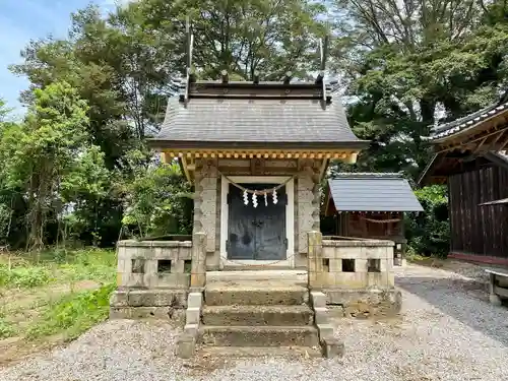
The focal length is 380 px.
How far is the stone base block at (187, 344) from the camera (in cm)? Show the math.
Opposite edges: (186, 333), (186, 358)
True size ≈ 35.2 cm
Size in pixels = 358 - 333 = 25 px
Distance from the camera = focal length · true size / size in pixels = 380 · 35.2 / 25 = 535.0 cm
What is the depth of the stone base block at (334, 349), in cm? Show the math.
Opposite edges: (321, 346), (344, 346)
True size ≈ 32.4 cm
Size in pixels = 344 - 321 = 23 px
Distance from the camera = focal length · true size / size in pixels = 380 · 32.4 / 23 = 535.3 cm
